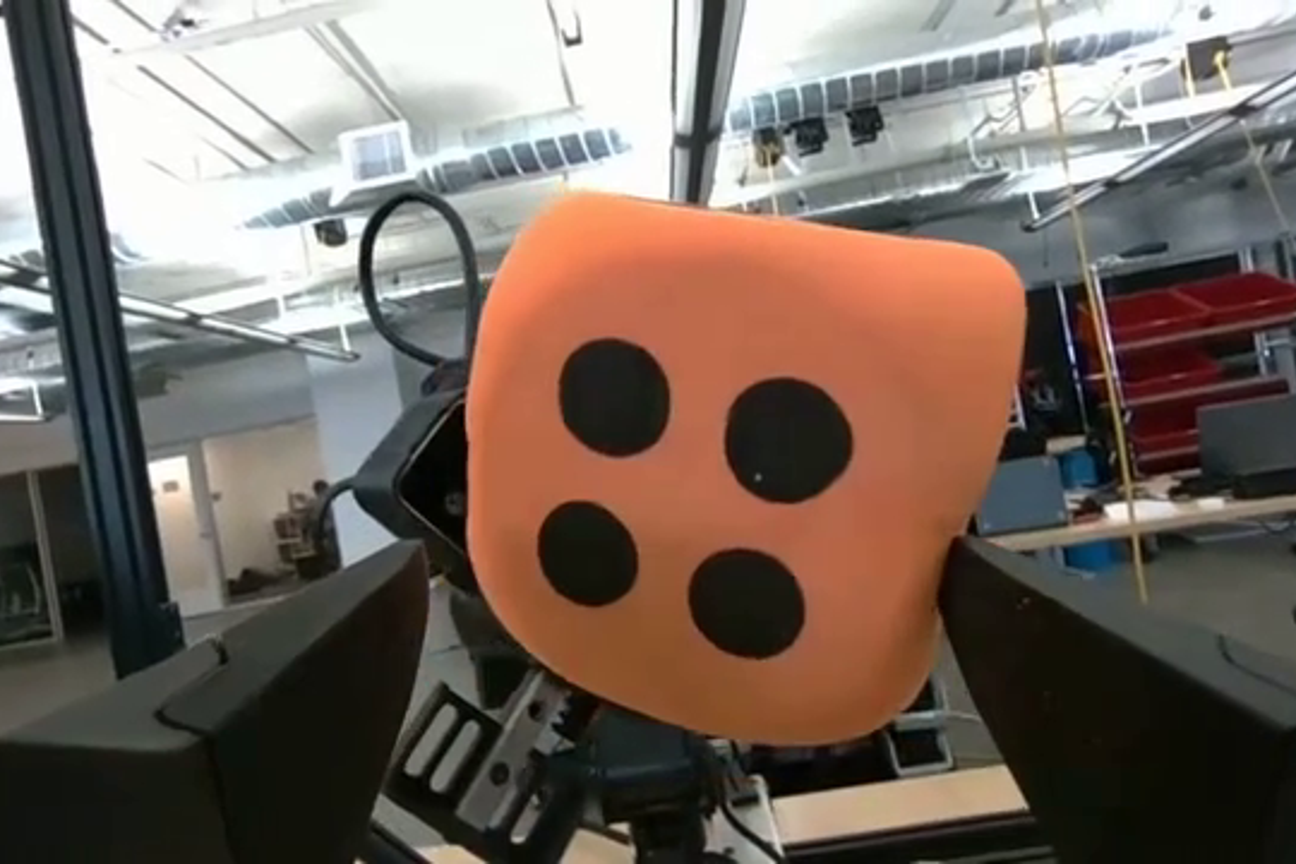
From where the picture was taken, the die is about 10.3cm away.
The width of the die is 7.1cm.
